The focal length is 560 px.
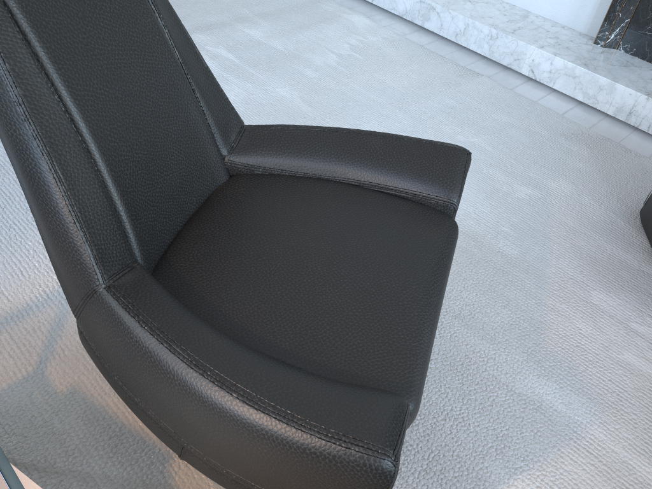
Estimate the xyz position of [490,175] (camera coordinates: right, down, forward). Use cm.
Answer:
(58, -16, 200)

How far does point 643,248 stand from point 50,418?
1.73 meters

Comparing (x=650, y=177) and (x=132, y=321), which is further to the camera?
(x=650, y=177)

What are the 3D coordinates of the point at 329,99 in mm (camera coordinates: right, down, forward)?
(14, -491, 2267)

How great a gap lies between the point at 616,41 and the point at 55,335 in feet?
8.48

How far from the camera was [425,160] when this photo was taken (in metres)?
1.26

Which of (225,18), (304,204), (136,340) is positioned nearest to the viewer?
(136,340)

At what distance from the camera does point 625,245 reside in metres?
1.79

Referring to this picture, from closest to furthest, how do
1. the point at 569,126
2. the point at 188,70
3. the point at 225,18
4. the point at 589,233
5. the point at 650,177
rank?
the point at 188,70 → the point at 589,233 → the point at 650,177 → the point at 569,126 → the point at 225,18

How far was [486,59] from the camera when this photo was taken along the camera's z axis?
8.97ft

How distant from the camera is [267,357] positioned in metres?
0.86

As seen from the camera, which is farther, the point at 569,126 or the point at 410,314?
the point at 569,126

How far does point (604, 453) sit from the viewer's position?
123 centimetres

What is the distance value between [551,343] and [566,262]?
35cm

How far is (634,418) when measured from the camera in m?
1.31

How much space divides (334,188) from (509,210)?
85 centimetres

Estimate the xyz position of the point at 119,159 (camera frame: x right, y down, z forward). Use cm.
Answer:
(-35, -10, 95)

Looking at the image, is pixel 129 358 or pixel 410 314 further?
pixel 410 314

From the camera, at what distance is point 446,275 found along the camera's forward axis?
3.66ft

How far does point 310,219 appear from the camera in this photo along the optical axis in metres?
1.16

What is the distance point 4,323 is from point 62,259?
552 mm

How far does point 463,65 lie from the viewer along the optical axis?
104 inches

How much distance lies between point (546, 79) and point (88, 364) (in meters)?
2.21
